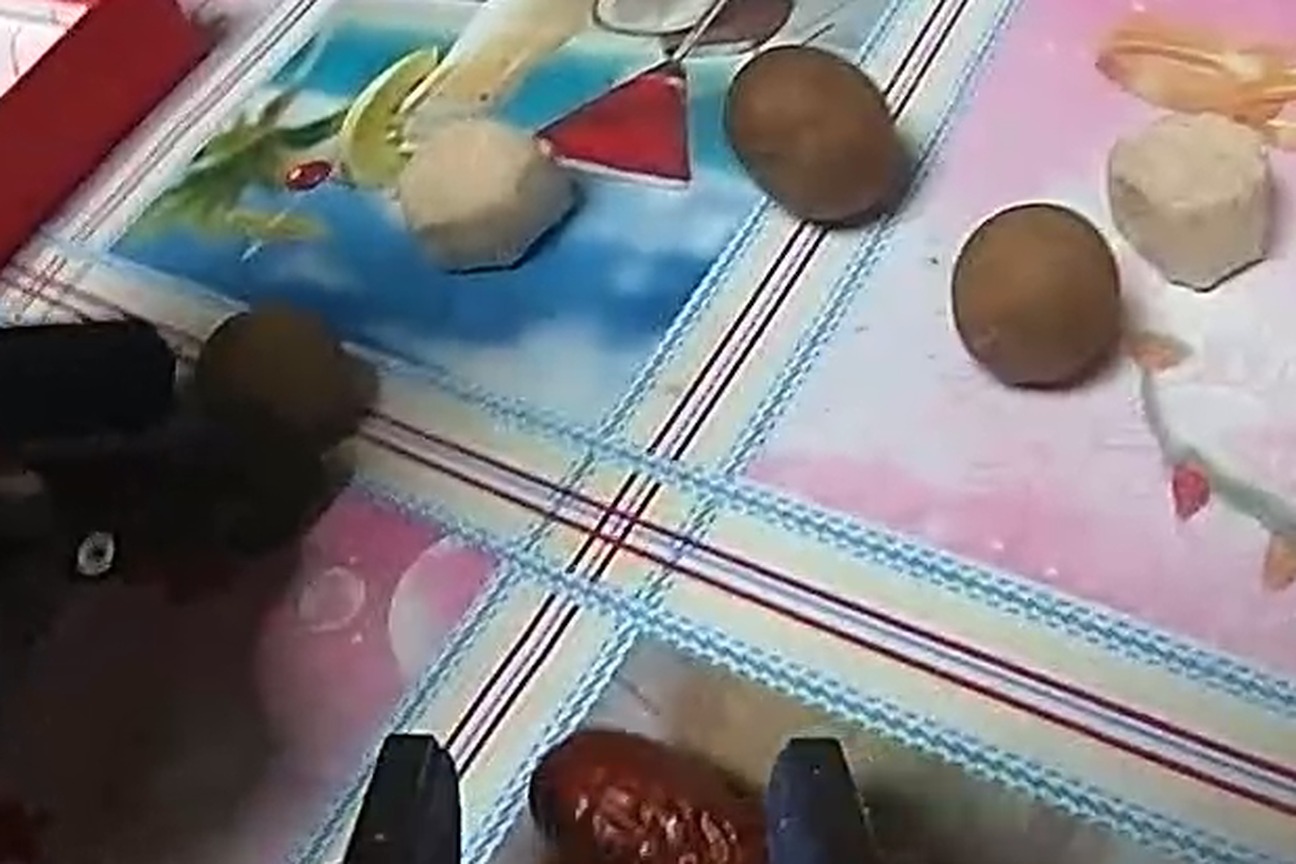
Is a small rightward camera yaw a good way to centre the small round brown fruit at (271, 371)?
No.

From the viewpoint of someone looking back toward the camera, is the brown ball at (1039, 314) right of the wrinkled reddish date?
No.

Does a band rising from the image's bottom edge touch the small round brown fruit at (271, 371) before it touches the wrinkled reddish date?
No.

If the wrinkled reddish date tows the brown ball behind it, which way is the pair heading in the image, right or left?
Left.

